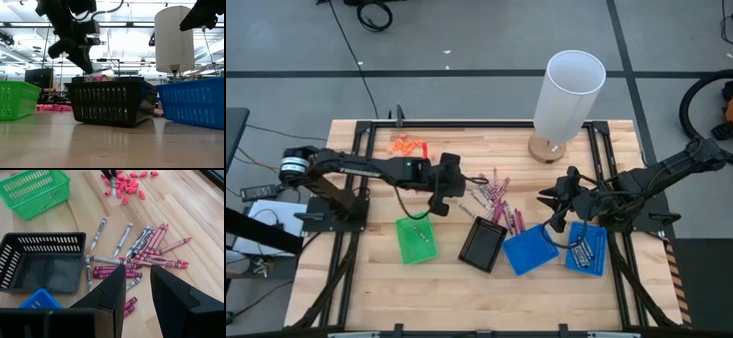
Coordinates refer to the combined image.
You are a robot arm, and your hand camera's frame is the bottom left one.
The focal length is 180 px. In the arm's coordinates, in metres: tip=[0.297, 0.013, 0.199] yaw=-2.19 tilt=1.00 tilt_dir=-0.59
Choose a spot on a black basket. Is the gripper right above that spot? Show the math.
Black basket: pixel (36, 262)
Going straight down, the gripper lands at: (136, 333)
Error right in the image ≈ -0.196 m
Error up in the image ≈ 0.127 m
Image right, in the arm's axes = (cos(yaw), sin(yaw)) = (cos(-2.19), sin(-2.19)) = (-0.580, -0.814)
Image up, in the arm's axes = (-sin(yaw), cos(yaw)) = (0.814, -0.580)
Move = error right * image right + error up * image up = -0.196 * (-0.580, -0.814) + 0.127 * (0.814, -0.580) = (0.217, 0.086) m
Goal = tip + move = (0.297, 0.013) + (0.217, 0.086) = (0.514, 0.099) m
Distance to move = sqrt(0.217^2 + 0.086^2) = 0.233 m
Lined up (within 0.02 m)? 0.233 >= 0.02, so no
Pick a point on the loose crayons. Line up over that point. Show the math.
Loose crayons: pixel (135, 252)
Going straight down, the gripper lands at: (136, 333)
Error right in the image ≈ 0.004 m
Error up in the image ≈ 0.146 m
Image right, in the arm's axes = (cos(yaw), sin(yaw)) = (cos(-2.19), sin(-2.19)) = (-0.580, -0.814)
Image up, in the arm's axes = (-sin(yaw), cos(yaw)) = (0.814, -0.580)
Move = error right * image right + error up * image up = 0.004 * (-0.580, -0.814) + 0.146 * (0.814, -0.580) = (0.117, -0.088) m
Goal = tip + move = (0.297, 0.013) + (0.117, -0.088) = (0.414, -0.075) m
Distance to move = sqrt(0.117^2 + (-0.088)^2) = 0.146 m
Lined up before the move (within 0.02 m)? 0.146 >= 0.02, so no
